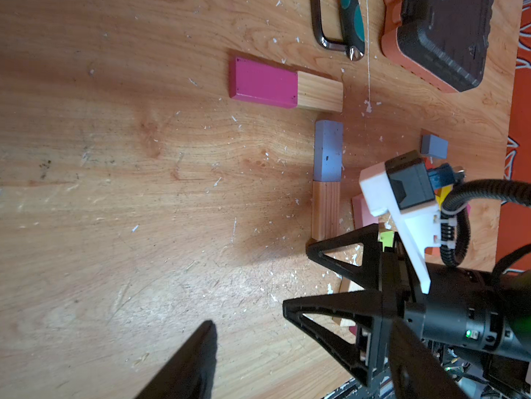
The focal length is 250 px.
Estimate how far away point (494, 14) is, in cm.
51.3
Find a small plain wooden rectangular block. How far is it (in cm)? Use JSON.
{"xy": [327, 191], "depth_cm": 26.5}
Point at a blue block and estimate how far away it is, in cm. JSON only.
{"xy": [329, 129], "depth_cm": 25.8}
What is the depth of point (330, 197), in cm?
26.8
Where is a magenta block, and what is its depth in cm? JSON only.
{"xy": [260, 83], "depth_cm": 20.8}
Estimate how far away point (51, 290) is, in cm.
15.2
